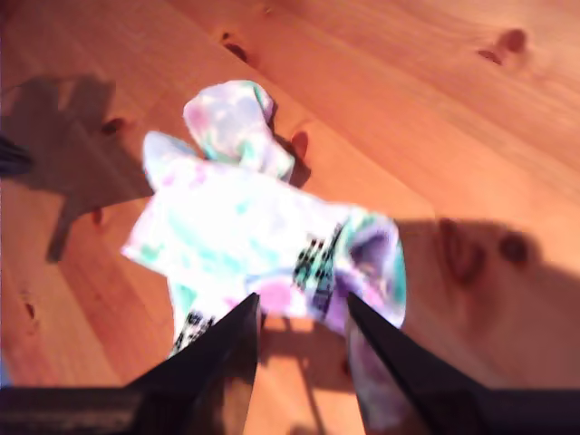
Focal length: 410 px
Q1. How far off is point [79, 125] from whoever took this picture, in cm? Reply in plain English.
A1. Along the camera's viewing axis, point [79, 125] is 39.6 cm out.

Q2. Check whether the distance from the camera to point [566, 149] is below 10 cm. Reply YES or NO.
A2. NO

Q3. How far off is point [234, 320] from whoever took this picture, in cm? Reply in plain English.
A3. The range from the camera to point [234, 320] is 10.9 cm.

